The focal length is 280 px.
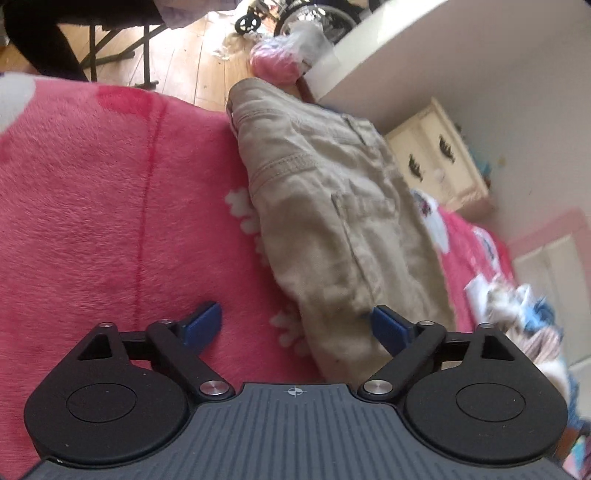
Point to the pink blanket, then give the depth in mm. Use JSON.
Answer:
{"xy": [111, 203], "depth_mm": 122}

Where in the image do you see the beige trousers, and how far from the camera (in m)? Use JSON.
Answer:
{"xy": [332, 207], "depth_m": 0.164}

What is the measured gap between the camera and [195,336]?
4.12 inches

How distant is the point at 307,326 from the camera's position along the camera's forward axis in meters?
0.15

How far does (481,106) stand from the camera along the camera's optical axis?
124.9 cm

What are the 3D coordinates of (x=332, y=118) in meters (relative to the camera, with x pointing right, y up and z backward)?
(0.032, 0.113, -0.234)

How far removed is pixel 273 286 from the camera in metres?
0.17

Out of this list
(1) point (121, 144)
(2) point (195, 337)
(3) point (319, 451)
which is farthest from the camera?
(1) point (121, 144)

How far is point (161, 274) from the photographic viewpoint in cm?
13.2

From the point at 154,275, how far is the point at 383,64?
1.35 m

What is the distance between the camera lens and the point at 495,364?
0.06 metres

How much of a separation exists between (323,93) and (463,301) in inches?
46.20

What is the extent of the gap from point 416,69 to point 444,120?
11.95 inches

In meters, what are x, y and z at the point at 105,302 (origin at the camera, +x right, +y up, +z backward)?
(-0.091, -0.029, -0.106)

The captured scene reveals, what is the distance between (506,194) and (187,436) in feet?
5.39

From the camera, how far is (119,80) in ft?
2.20

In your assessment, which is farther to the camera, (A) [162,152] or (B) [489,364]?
(A) [162,152]

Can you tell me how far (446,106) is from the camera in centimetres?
130.9

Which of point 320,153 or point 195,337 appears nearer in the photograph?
point 195,337
